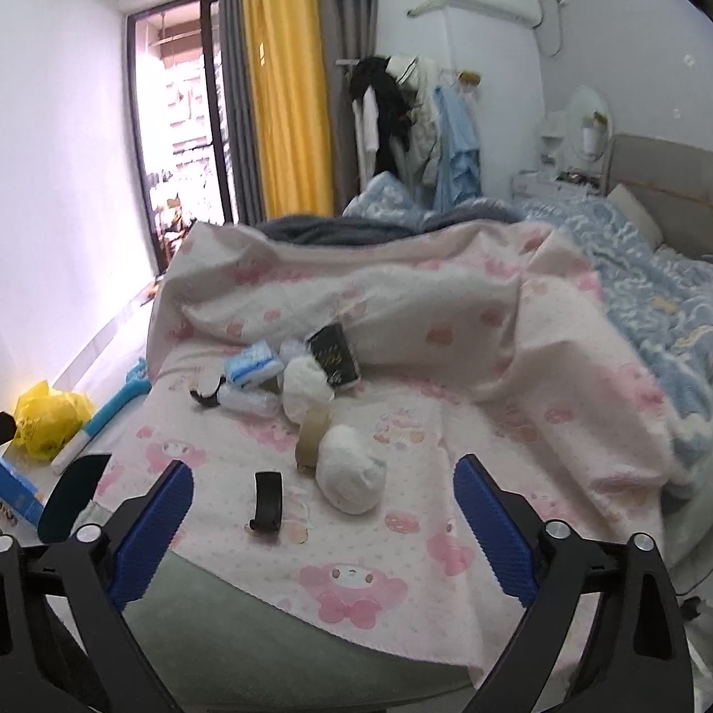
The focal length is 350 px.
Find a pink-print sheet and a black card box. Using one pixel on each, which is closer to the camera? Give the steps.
Pink-print sheet: at (436, 546), depth: about 21.7 cm
Black card box: at (335, 355), depth: about 39.0 cm
Comparison: 21.7 < 39.0
Closer: pink-print sheet
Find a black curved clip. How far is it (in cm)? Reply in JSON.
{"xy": [267, 498], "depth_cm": 25.2}
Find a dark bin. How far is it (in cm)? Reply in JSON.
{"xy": [73, 498], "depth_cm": 50.2}
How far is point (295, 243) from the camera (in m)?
0.519
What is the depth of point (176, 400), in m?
0.395
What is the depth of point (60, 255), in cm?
121.4
